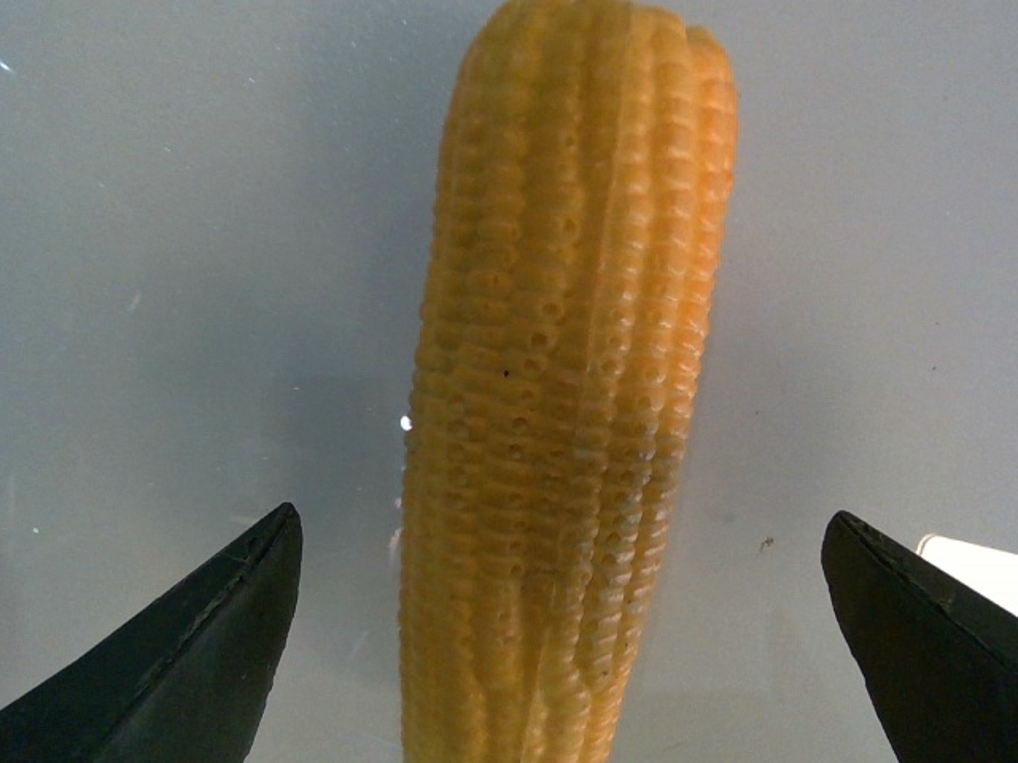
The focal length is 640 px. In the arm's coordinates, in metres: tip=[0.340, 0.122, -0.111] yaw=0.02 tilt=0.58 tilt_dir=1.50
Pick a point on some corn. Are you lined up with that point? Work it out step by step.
Corn: pixel (565, 366)
Where the gripper would land: (559, 531)
Error right in the picture ≈ -0.001 m
Error up in the picture ≈ 0.025 m
Picture right, in the arm's axes = (cos(yaw), sin(yaw)) = (cos(0.02), sin(0.02)) = (1.000, 0.020)
Picture up, in the arm's axes = (-sin(yaw), cos(yaw)) = (-0.020, 1.000)
Move = error right × picture right + error up × picture up = -0.001 × (1.000, 0.020) + 0.025 × (-0.020, 1.000) = (-0.002, 0.025) m
Goal = tip + move = (0.340, 0.122) + (-0.002, 0.025) = (0.338, 0.147) m
Length of the move = √((-0.002)² + 0.025²) = 0.025 m
Lined up (within 0.02 m)? 0.025 ≥ 0.02, so no
